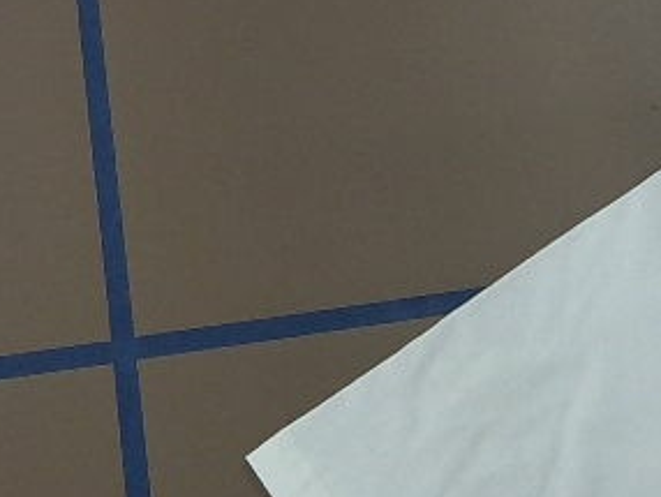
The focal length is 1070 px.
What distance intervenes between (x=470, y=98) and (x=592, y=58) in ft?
0.21

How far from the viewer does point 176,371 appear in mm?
457

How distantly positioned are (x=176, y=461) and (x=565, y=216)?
0.20 meters

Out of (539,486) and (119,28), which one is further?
(119,28)

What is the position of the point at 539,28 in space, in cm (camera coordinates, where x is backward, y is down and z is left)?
(-51.3, -10.5, -10.0)

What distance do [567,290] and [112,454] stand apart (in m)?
0.21

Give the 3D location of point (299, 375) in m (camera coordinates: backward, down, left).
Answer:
(-0.460, 0.054, 0.013)

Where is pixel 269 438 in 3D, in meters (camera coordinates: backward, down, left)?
(-0.451, 0.079, 0.026)

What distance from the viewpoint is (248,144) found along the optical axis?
1.600ft

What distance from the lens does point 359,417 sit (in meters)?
0.46

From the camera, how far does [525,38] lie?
511mm

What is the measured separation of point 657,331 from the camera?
18.64 inches

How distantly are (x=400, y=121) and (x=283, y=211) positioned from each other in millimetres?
70

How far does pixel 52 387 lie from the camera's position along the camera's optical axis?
17.79 inches

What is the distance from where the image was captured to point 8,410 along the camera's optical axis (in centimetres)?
44.8

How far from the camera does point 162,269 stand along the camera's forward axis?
0.47 metres

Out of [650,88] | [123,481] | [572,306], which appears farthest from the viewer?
[650,88]

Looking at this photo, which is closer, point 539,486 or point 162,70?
point 539,486

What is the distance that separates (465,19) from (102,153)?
0.18 meters

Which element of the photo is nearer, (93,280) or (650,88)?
(93,280)

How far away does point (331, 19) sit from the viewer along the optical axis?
508 mm

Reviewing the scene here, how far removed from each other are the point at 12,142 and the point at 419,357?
0.20 metres

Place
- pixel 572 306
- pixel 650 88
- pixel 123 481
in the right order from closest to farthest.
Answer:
pixel 123 481 → pixel 572 306 → pixel 650 88
